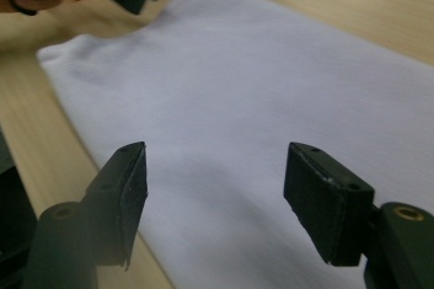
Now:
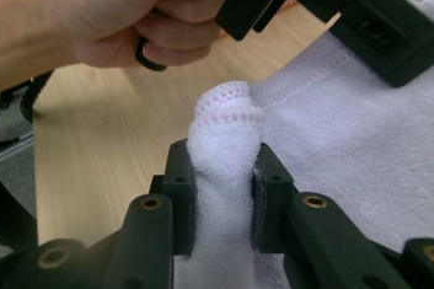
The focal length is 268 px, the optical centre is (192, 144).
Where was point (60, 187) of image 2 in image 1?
[7, 81]
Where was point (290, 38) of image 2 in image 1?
out of view
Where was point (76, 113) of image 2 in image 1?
[10, 41]
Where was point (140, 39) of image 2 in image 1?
out of view
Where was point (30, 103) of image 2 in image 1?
out of view
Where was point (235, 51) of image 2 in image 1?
out of view
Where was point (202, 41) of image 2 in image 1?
out of view
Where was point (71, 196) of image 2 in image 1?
[17, 82]
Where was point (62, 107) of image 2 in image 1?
out of view
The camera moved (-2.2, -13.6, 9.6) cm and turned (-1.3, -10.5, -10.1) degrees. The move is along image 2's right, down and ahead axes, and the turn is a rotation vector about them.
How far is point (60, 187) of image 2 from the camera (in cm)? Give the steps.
In image 1: (7, 81)
Lens distortion: small
With the camera's turn undone = (7, 81) rotated by (1.3, 10.5, 10.1) degrees = (84, 56)
Parallax in y = 56 - 187 = -131 px
Pixels from centre = 56 - 144 = -88 px
Depth = (focal length · move down - pixels from centre · move ahead) / parallax = (268 · (-13.6) - (-88) · 9.6) / (-131) = (-3644.8 - (-844.8)) / (-131) = -2800 / (-131) = 21.4 cm
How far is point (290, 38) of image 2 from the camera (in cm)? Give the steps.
In image 1: out of view, so can't triangulate
Depth ≈ 25.5 cm
